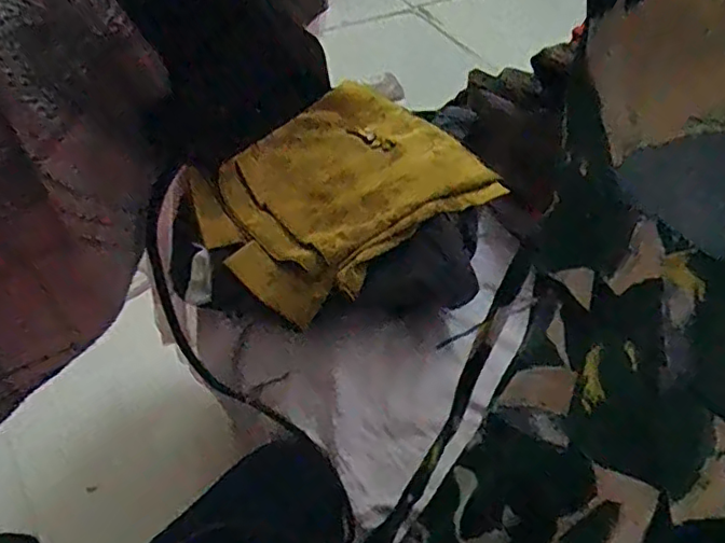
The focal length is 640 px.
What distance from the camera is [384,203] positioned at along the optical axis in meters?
0.657

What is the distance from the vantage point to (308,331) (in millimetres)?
633

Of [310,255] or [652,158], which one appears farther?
[310,255]

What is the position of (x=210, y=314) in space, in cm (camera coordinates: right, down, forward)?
(-16.5, 4.6, 69.5)

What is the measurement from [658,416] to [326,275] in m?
0.362

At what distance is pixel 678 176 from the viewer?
0.290 m

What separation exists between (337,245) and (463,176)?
17.0 centimetres

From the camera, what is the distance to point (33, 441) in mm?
1028

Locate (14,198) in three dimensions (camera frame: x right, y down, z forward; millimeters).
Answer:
(-125, -26, 229)

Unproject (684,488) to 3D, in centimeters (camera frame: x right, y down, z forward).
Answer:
(15.4, 10.4, 30.5)

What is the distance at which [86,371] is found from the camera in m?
1.005

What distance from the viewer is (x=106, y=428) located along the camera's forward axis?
107.8 cm

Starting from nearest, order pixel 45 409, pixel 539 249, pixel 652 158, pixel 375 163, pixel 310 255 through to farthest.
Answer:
pixel 652 158 < pixel 539 249 < pixel 310 255 < pixel 375 163 < pixel 45 409

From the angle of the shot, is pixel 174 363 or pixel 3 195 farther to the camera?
pixel 174 363

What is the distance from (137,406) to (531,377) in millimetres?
869

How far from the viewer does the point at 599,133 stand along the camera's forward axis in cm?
32.6

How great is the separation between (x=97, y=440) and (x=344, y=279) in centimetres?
69.5

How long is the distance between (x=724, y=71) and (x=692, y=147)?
0.111 feet

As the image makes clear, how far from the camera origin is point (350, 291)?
23.83 inches

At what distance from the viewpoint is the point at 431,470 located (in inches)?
19.91

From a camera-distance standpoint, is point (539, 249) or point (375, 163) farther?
point (375, 163)

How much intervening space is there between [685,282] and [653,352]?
0.040 m

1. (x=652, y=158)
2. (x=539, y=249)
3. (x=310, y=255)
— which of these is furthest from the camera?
(x=310, y=255)
